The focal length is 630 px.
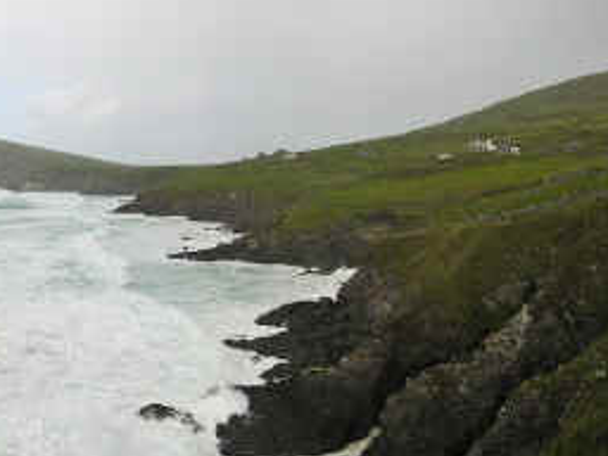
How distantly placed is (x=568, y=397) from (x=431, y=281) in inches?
556

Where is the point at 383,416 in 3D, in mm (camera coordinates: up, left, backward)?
(-6292, -2591, -21457)

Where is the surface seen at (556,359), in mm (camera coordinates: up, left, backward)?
(-4128, -7857, -20508)

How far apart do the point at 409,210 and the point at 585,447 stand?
50.2 m

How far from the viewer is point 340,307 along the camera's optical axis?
35.7 meters

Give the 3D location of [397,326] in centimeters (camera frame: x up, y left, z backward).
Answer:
(-421, -393, -2749)

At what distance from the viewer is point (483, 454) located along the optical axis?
55.9 ft

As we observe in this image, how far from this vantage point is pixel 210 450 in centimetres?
2199

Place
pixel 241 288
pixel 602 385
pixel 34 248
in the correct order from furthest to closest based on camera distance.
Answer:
pixel 34 248 → pixel 241 288 → pixel 602 385

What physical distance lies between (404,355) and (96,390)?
12.9 m

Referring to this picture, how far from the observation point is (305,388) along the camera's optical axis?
84.3ft

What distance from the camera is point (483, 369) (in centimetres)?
2074

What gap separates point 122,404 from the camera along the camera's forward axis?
82.2 ft

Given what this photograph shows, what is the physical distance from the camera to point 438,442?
1971 centimetres

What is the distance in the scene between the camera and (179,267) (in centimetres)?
5445

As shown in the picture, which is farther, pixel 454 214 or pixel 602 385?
pixel 454 214

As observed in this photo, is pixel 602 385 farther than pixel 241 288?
No

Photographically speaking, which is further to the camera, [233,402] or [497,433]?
[233,402]

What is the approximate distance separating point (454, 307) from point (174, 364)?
1303 centimetres

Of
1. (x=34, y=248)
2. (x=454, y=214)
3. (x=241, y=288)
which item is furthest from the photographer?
(x=34, y=248)

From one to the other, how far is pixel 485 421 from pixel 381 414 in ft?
13.1

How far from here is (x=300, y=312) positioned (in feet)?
120

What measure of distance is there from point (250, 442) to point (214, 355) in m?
8.82
